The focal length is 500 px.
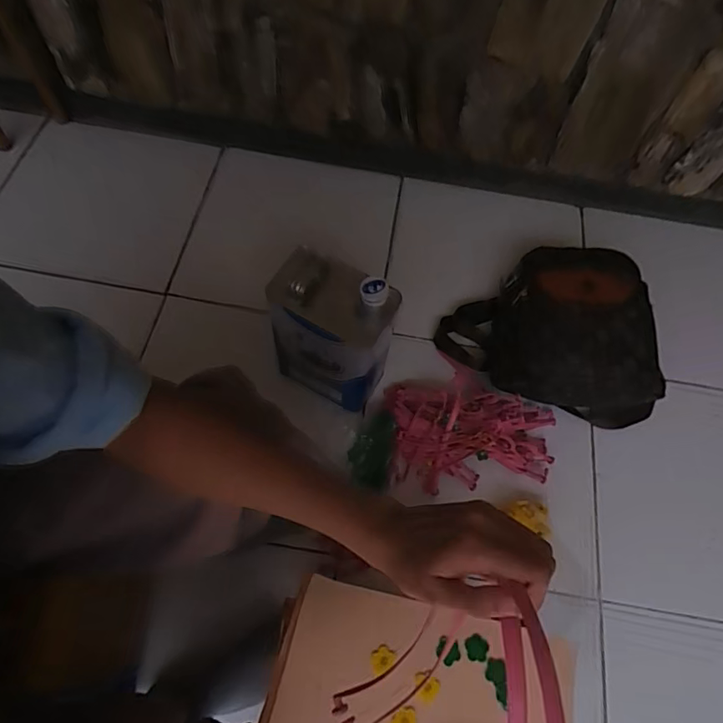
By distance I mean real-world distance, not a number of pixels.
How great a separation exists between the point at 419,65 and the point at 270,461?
2.619 feet

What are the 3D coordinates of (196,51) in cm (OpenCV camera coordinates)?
(-29.9, -56.2, 91.7)

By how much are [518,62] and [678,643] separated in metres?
0.950

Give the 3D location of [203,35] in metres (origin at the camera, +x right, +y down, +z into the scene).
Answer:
(-0.279, -0.575, 0.894)

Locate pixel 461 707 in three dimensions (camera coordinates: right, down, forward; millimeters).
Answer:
(93, 324, 469)

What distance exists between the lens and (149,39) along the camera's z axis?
35.61 inches

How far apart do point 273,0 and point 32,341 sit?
0.801 meters

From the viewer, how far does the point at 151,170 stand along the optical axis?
111.3 cm

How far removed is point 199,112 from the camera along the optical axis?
100.2 cm

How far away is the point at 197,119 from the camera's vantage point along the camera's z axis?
1.014 m

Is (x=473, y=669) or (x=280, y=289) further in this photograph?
(x=280, y=289)

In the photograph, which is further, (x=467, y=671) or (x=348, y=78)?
(x=348, y=78)

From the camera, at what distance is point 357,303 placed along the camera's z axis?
0.680 m

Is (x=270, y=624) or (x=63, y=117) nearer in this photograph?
(x=270, y=624)

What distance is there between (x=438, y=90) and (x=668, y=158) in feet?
1.478

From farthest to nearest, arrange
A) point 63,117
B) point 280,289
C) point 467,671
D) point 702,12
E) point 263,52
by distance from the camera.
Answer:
point 63,117
point 263,52
point 702,12
point 280,289
point 467,671

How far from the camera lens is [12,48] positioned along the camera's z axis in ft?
3.033

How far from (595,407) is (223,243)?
988 mm

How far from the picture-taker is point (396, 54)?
863mm

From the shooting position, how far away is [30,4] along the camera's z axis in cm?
86.8

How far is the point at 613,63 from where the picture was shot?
0.844 metres

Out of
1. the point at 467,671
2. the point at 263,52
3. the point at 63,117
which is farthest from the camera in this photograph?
the point at 63,117

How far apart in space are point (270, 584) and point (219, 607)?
72mm
